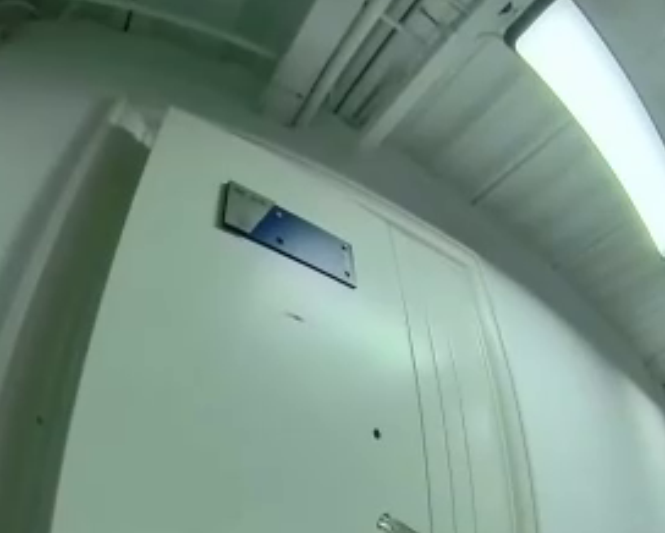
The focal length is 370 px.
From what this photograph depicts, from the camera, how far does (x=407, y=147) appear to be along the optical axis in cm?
138.7

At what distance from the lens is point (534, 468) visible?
2.564 feet

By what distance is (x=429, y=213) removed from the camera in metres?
1.20

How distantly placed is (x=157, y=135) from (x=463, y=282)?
2.625 ft

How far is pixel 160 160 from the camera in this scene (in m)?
0.56

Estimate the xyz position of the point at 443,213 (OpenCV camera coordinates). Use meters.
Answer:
(0.362, -0.179, 1.281)

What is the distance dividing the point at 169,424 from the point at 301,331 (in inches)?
9.70

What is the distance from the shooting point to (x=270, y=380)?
1.463ft

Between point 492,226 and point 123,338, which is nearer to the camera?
point 123,338

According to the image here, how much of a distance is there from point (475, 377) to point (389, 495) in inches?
16.26

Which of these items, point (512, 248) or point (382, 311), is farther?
point (512, 248)

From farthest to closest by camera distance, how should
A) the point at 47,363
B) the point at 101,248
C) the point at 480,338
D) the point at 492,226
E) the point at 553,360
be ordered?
the point at 492,226 → the point at 553,360 → the point at 480,338 → the point at 101,248 → the point at 47,363

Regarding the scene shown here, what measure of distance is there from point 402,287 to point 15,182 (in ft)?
2.37

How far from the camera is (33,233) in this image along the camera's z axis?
42.9cm

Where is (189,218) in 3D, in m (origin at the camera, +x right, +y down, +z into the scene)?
(-0.201, -0.077, 0.524)

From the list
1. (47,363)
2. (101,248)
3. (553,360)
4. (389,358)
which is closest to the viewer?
(47,363)

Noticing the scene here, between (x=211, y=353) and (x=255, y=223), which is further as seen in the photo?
(x=255, y=223)

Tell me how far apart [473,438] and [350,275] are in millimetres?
400

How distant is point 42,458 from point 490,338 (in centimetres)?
98.3

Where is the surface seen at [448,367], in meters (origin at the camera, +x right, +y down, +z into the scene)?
(0.242, 0.194, 0.740)

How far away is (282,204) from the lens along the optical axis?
26.94 inches

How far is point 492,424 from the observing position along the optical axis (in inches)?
29.47

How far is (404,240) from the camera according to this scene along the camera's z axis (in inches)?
36.17
